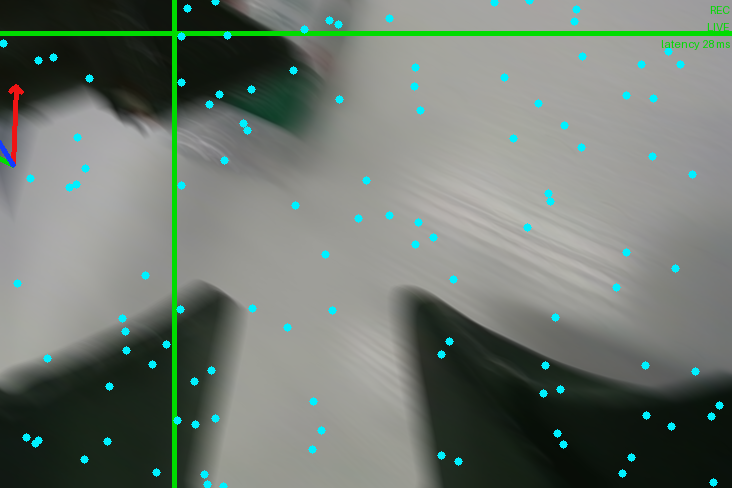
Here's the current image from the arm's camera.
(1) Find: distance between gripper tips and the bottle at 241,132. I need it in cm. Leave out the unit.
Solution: 13.4
